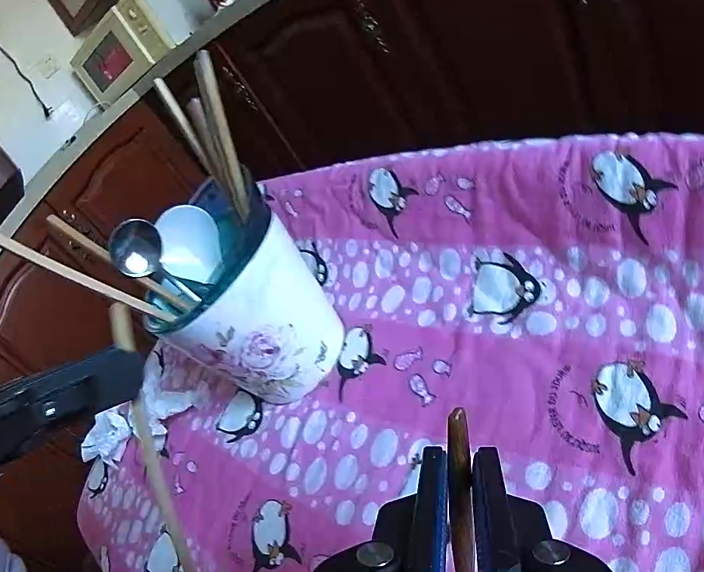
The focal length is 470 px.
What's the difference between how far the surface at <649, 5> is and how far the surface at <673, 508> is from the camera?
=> 40.3cm.
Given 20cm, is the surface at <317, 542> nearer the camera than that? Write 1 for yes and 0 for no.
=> 0
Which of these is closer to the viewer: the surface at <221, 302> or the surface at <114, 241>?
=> The surface at <221, 302>.
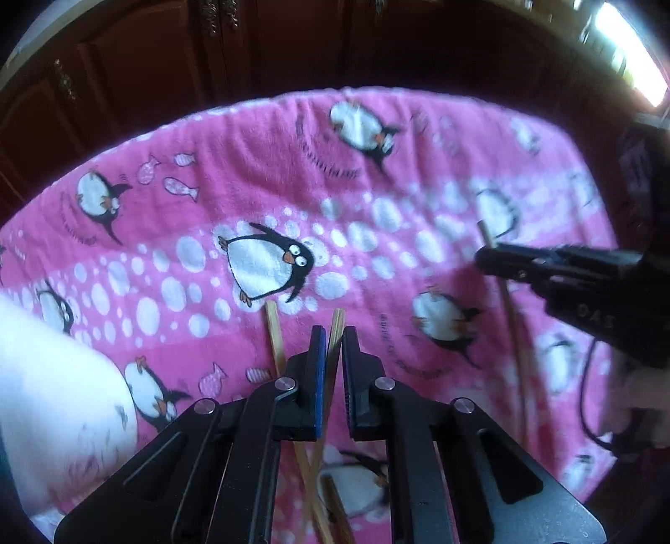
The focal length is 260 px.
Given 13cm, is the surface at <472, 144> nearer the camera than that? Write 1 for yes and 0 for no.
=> 0
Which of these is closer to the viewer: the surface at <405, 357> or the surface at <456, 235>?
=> The surface at <405, 357>.
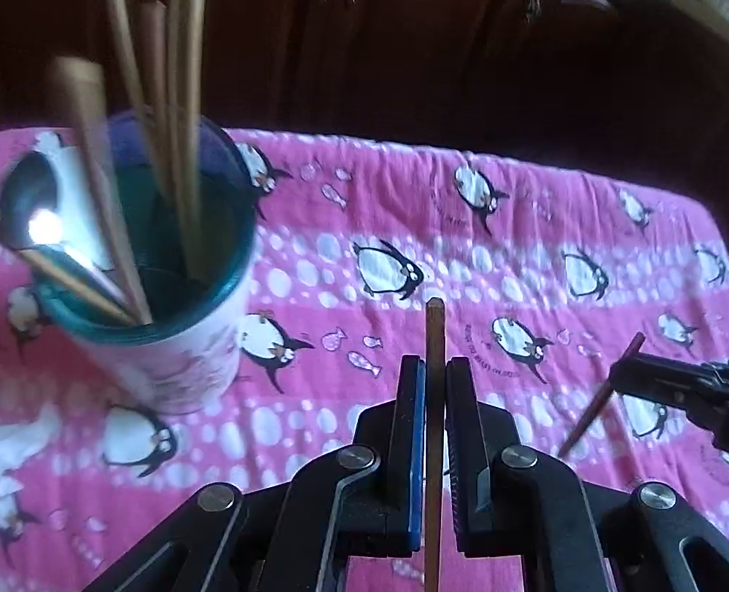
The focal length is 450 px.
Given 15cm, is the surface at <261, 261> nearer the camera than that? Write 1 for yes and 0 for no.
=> 0
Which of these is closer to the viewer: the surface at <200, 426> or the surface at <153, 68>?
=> The surface at <153, 68>.
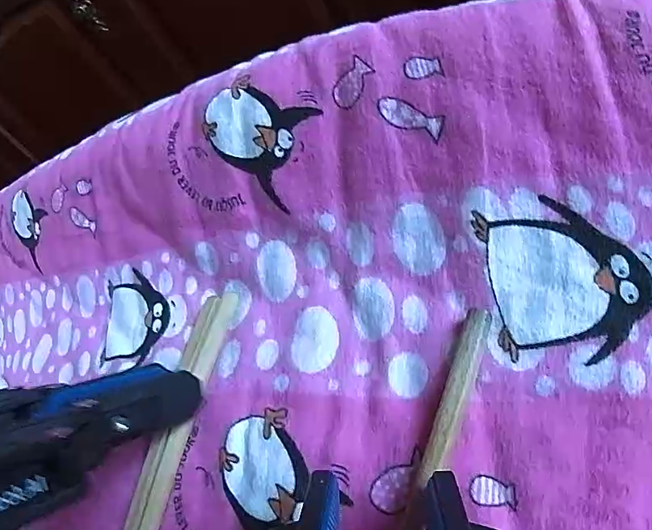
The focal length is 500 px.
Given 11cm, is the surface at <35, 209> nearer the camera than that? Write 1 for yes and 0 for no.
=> 0
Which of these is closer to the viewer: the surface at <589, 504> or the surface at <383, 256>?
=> The surface at <589, 504>.
